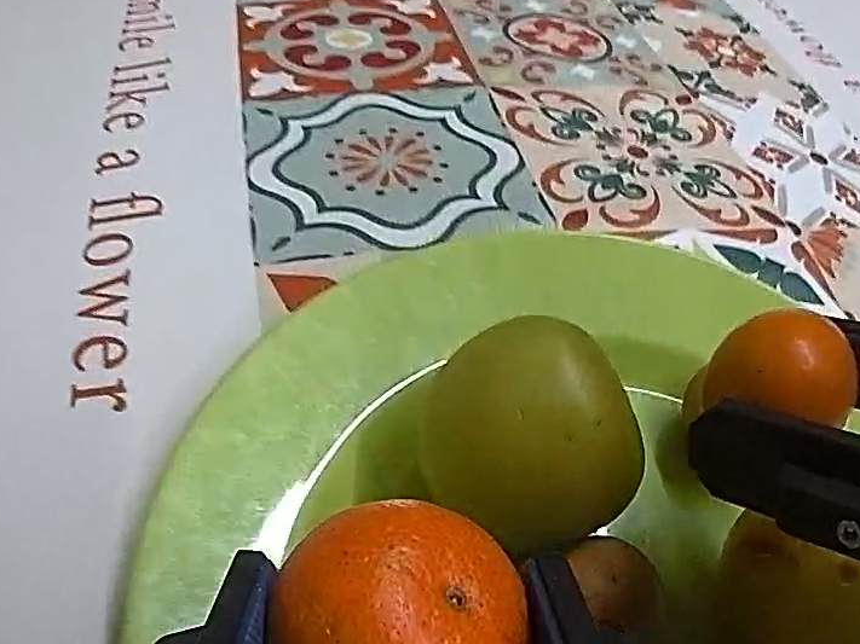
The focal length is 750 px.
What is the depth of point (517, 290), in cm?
19.7
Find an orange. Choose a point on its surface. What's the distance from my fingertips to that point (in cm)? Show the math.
Where the fingertips would meet: at (398, 577), depth ≈ 13.1 cm
Orange: at (397, 616), depth ≈ 9.3 cm
Forward = object depth - fingertip depth = 9.3 - 13.1 = -3.8 cm
Right of the fingertips ≈ 0.0 cm
Down from the fingertips ≈ -0.5 cm
Straight-line distance = sqrt(forward^2 + right^2 + down^2) = sqrt((-3.8)^2 + 0.0^2 + (-0.5)^2) = 3.8 cm
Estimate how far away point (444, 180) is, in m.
0.249
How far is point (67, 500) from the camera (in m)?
0.172
